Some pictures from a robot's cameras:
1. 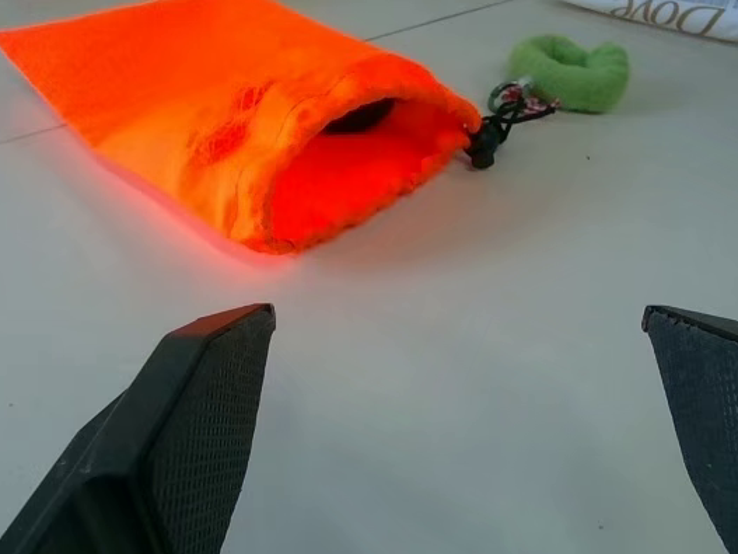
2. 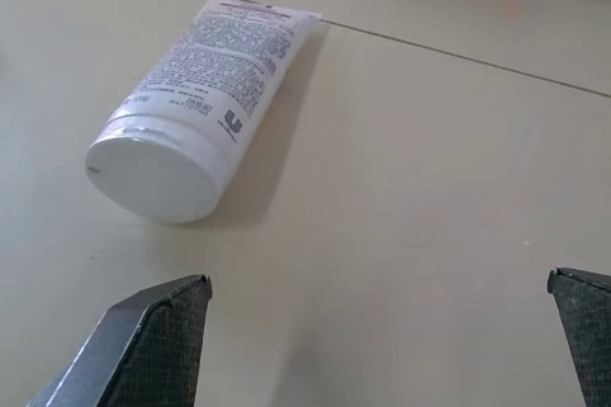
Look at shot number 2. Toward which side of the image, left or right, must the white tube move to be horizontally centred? right
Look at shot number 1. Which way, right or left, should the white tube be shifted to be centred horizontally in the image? left
